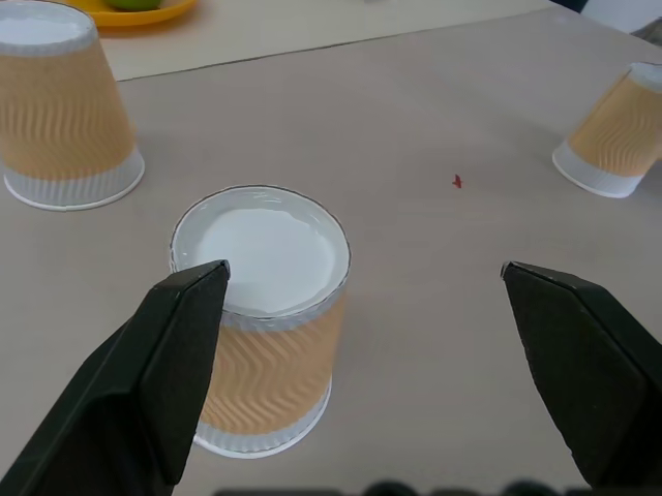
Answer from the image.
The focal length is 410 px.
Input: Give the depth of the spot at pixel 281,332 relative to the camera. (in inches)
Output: 4.4in.
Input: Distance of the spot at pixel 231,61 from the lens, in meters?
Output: 0.369m.
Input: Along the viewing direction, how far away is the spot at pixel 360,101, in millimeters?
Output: 360mm.
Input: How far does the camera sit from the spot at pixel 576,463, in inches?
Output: 2.9in.
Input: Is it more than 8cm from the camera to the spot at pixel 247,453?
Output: Yes.
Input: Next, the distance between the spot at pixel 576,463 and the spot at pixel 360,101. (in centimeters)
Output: 33.4cm.
